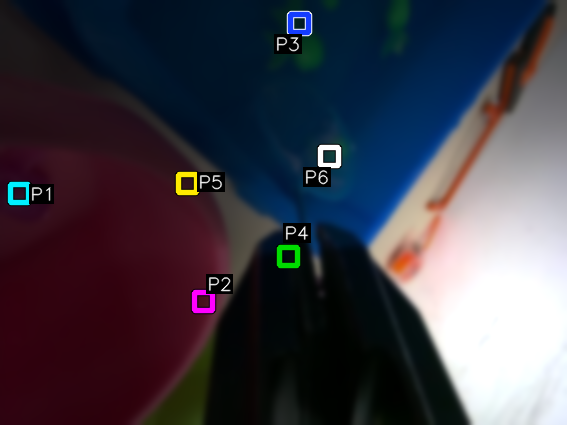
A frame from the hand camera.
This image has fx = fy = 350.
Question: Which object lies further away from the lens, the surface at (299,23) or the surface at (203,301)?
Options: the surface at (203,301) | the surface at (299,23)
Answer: the surface at (299,23)

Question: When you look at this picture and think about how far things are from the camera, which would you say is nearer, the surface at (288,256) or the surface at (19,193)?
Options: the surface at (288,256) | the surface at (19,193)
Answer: the surface at (288,256)

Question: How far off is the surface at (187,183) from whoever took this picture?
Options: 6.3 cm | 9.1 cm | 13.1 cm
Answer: 9.1 cm

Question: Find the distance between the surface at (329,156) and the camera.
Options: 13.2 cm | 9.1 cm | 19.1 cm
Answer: 19.1 cm

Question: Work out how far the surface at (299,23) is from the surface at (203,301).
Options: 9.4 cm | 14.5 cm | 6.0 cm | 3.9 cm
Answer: 14.5 cm

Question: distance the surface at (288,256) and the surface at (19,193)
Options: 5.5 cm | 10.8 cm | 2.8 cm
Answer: 10.8 cm

